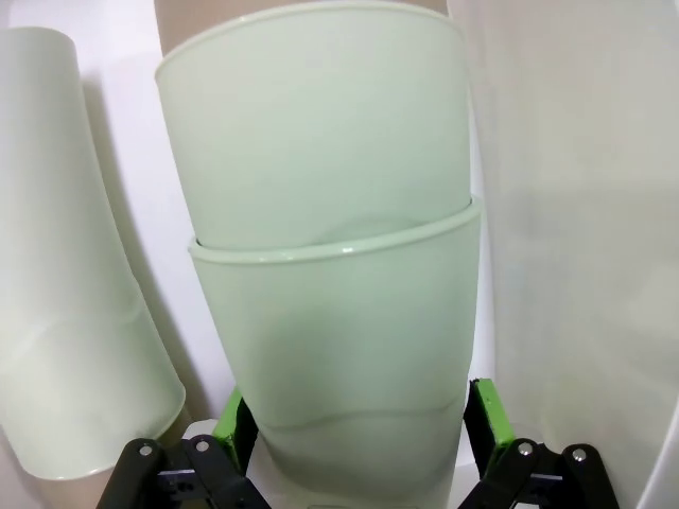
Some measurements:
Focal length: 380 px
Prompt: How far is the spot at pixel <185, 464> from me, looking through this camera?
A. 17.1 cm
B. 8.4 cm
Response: B

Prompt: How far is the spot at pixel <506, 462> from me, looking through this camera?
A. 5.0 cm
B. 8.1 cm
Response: B

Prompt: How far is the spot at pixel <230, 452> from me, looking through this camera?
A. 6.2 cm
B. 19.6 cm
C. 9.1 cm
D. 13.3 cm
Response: C

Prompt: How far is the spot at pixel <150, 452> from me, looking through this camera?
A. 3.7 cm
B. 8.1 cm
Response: B

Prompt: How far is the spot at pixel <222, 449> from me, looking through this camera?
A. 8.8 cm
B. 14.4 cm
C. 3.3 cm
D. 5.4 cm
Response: A

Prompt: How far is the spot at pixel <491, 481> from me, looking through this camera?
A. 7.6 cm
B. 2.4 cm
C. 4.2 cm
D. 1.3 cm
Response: A

